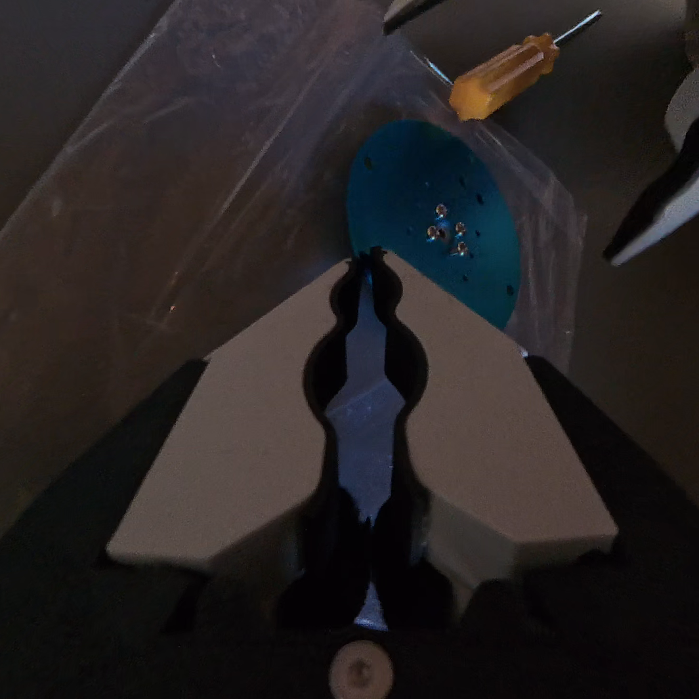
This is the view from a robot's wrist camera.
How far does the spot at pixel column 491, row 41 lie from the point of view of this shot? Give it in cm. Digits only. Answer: 21.4
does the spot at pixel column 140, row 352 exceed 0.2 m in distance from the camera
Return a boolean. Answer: False
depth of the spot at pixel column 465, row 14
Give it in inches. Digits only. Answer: 8.2
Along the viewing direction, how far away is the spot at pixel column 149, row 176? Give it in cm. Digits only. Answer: 13.7
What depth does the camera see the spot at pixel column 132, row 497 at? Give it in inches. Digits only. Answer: 2.9
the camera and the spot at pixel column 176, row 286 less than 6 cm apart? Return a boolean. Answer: False
